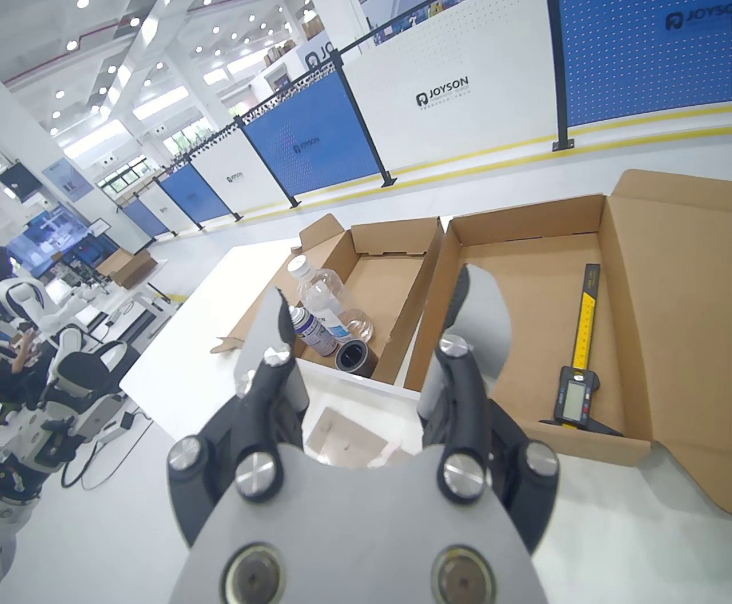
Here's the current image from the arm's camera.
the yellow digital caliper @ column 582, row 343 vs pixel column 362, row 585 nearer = pixel column 362, row 585
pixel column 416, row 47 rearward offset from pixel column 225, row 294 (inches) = 38.1
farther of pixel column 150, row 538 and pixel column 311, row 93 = pixel column 311, row 93
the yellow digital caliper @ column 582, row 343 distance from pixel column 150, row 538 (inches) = 91.1
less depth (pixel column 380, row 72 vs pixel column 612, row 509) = pixel column 612, row 509
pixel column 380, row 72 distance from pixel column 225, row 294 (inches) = 84.3
